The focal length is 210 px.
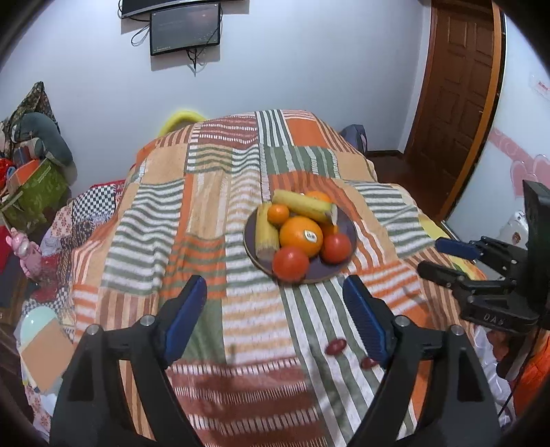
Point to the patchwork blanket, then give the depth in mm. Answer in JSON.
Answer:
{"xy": [206, 213], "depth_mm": 395}

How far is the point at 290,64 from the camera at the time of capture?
110.6 centimetres

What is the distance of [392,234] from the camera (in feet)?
1.200

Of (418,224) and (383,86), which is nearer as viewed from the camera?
(418,224)

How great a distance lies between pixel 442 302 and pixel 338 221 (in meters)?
0.251

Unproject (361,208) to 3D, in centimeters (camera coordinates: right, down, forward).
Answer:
(18.0, -2.7, 41.9)

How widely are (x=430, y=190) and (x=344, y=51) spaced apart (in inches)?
58.54

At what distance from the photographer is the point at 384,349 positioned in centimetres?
6.1

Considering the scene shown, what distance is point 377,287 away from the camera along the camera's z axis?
0.281 m

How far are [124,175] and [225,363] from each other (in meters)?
1.476

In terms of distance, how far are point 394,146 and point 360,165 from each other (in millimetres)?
1846

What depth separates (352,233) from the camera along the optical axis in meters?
0.351

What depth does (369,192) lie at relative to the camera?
0.455 m

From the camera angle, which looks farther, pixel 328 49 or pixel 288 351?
pixel 328 49

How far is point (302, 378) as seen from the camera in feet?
0.629

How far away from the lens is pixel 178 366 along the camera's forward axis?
0.187 m

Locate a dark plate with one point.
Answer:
(348, 229)

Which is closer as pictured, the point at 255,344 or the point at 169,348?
the point at 169,348

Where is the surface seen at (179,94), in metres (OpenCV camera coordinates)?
(-0.581, -0.764, 1.009)
